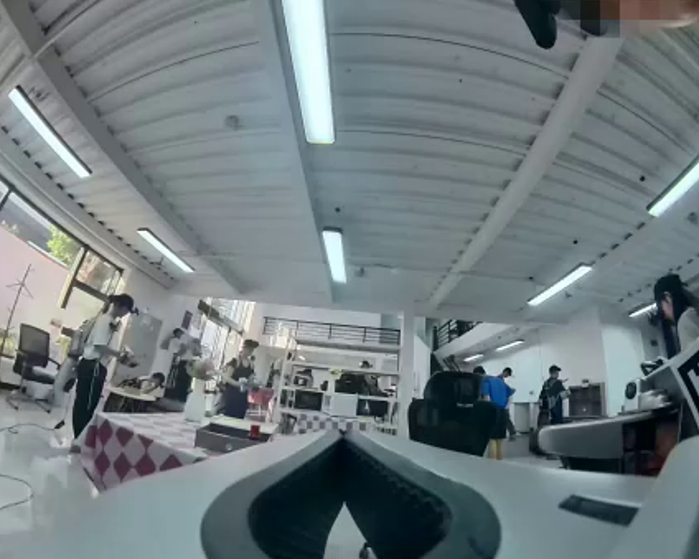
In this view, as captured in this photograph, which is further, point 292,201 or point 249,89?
point 292,201

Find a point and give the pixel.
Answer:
[345,447]

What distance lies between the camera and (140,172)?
2257 millimetres

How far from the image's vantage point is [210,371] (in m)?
1.05

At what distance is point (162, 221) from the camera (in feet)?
9.19

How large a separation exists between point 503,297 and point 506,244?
5.341 ft

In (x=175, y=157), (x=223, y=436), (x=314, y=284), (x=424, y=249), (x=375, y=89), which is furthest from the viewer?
(x=314, y=284)

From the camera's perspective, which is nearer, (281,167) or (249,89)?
(249,89)

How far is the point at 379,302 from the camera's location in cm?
449.2

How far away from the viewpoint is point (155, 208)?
8.471 feet

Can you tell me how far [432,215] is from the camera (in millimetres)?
2685

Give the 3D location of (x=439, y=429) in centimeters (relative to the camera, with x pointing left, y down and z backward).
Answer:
(-45.6, 74.8, -108.0)

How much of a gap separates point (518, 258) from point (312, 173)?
2909 millimetres

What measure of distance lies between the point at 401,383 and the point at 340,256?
2416 mm

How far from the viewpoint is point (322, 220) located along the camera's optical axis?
9.803 ft

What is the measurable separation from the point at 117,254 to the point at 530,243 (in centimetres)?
648.0

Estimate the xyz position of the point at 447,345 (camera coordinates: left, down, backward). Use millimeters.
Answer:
(-2173, 1436, -5156)

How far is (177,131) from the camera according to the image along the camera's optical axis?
1.86 m
